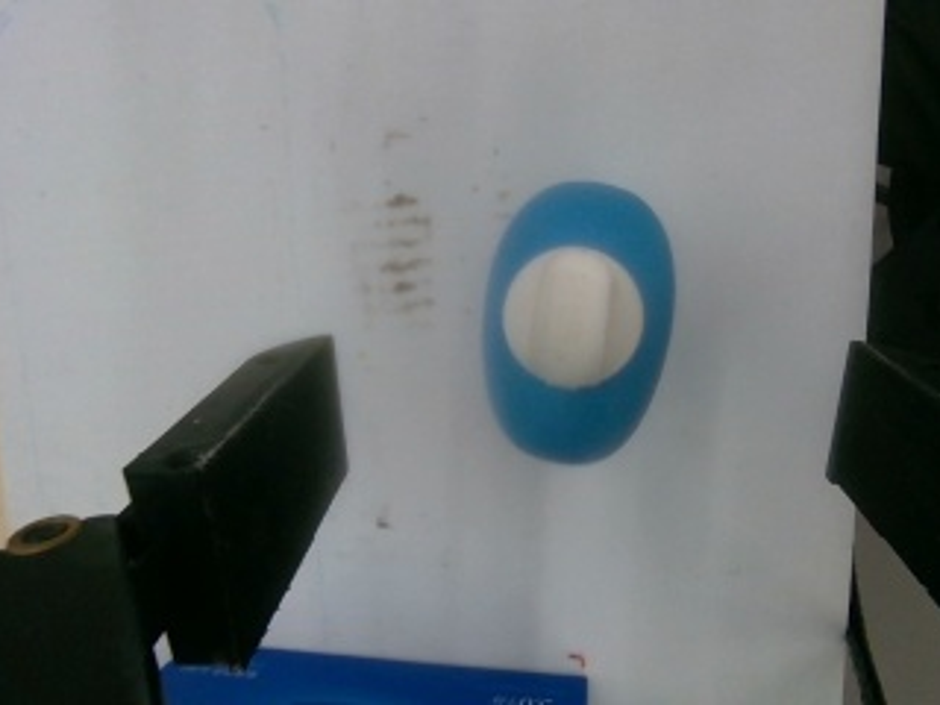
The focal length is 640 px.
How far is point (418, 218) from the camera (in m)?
0.339
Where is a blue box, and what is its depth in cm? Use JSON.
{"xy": [371, 677], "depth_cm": 36.1}
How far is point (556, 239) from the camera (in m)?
0.155
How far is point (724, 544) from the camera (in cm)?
34.5
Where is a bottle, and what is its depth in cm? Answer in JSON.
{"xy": [577, 403], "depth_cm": 16.4}
